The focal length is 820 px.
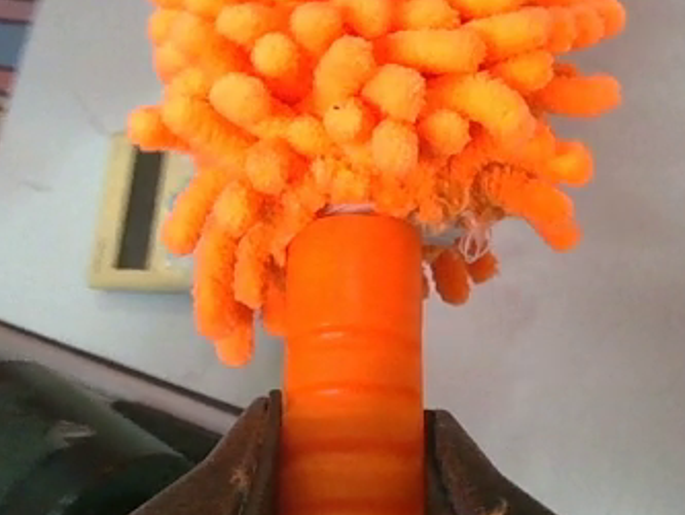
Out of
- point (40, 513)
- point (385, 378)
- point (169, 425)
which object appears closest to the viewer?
point (385, 378)

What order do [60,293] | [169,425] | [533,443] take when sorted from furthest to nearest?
[60,293] → [169,425] → [533,443]

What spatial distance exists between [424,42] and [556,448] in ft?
0.590

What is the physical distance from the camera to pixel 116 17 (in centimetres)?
44.2

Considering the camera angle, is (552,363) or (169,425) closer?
(552,363)

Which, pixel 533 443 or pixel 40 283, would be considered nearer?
pixel 533 443

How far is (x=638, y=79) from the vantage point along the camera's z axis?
28.4cm

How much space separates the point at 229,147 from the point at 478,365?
17.9 cm

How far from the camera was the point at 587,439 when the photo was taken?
10.33 inches

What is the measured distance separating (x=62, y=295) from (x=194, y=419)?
112 millimetres

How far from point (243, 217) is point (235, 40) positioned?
0.028 m

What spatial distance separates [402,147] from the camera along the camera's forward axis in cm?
12.4

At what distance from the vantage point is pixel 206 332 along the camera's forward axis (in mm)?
149

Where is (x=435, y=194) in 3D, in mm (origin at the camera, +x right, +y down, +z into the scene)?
(15, -10, 134)

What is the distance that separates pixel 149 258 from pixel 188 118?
0.246 metres

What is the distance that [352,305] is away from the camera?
127 mm

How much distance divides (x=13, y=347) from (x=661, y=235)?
0.323 metres

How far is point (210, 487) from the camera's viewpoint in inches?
3.94

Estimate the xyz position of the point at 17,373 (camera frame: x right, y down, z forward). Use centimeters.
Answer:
(-9.2, 3.3, 23.0)

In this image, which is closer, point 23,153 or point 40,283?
point 40,283

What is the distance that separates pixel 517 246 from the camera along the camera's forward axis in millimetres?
292

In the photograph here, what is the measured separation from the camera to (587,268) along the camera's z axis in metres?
0.277

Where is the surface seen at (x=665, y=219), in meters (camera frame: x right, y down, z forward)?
(0.107, -0.012, 0.267)
